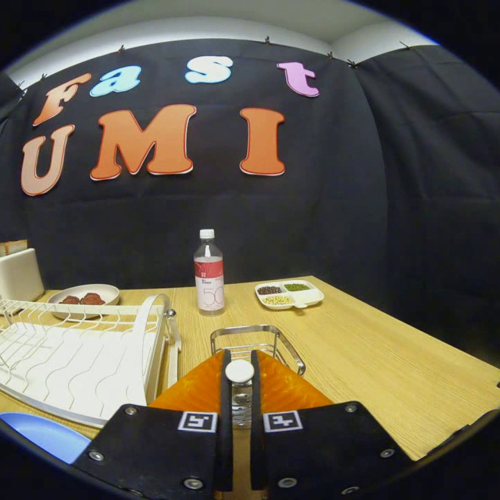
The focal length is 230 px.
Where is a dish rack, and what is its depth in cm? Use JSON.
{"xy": [76, 367], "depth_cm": 22.5}
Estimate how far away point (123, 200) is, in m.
0.634
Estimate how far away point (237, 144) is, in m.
0.650
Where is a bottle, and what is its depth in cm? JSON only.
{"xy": [209, 257], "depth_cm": 43.3}
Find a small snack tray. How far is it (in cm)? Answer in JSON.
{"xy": [292, 297], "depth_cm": 49.6}
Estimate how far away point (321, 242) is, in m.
0.764
